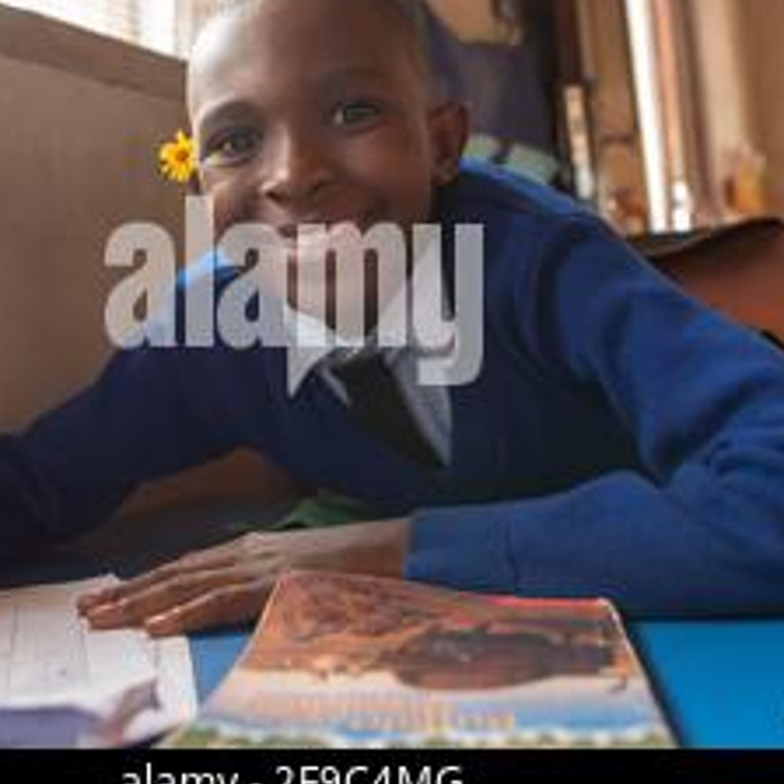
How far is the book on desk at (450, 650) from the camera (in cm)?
26.8
